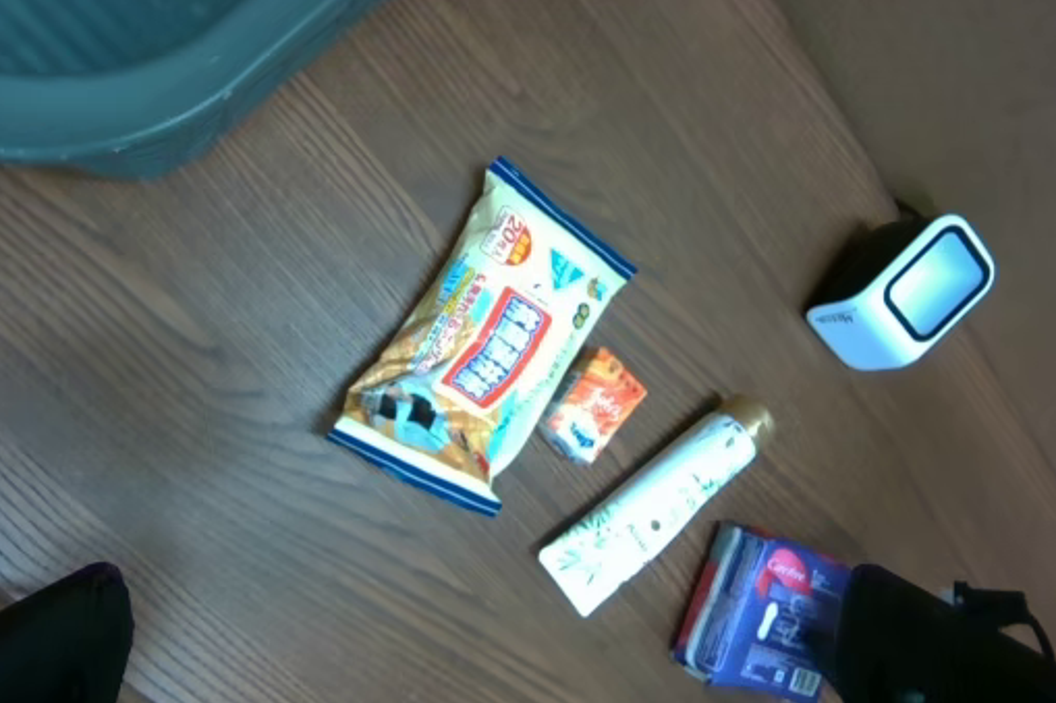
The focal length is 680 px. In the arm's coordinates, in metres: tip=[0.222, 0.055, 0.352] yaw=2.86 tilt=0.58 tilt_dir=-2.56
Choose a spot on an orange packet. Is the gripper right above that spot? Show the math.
Orange packet: pixel (600, 397)
Where the gripper would land: (243, 401)
Gap right in the image: about 0.248 m
Gap up in the image: about 0.001 m
Image right, in the arm's axes = (cos(yaw), sin(yaw)) = (cos(2.86), sin(2.86)) = (-0.961, 0.278)
Image up, in the arm's axes = (-sin(yaw), cos(yaw)) = (-0.278, -0.961)
Move = gap right * image right + gap up * image up = 0.248 * (-0.961, 0.278) + 0.001 * (-0.278, -0.961) = (-0.239, 0.068) m
New position = tip + move = (0.222, 0.055) + (-0.239, 0.068) = (-0.017, 0.123) m
Length of the move = sqrt((-0.239)^2 + 0.068^2) = 0.248 m
Lined up (within 0.02 m)? 0.248 >= 0.02, so no
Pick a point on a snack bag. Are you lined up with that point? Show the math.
Snack bag: pixel (449, 401)
Where the gripper would land: (243, 401)
Gap right in the image: about 0.133 m
Gap up in the image: about -0.001 m
Image right, in the arm's axes = (cos(yaw), sin(yaw)) = (cos(2.86), sin(2.86)) = (-0.961, 0.278)
Image up, in the arm's axes = (-sin(yaw), cos(yaw)) = (-0.278, -0.961)
Move = gap right * image right + gap up * image up = 0.133 * (-0.961, 0.278) + (-0.001) * (-0.278, -0.961) = (-0.128, 0.038) m
New position = tip + move = (0.222, 0.055) + (-0.128, 0.038) = (0.094, 0.093) m
Length of the move = sqrt((-0.128)^2 + 0.038^2) = 0.134 m
Lined up (within 0.02 m)? 0.134 >= 0.02, so no
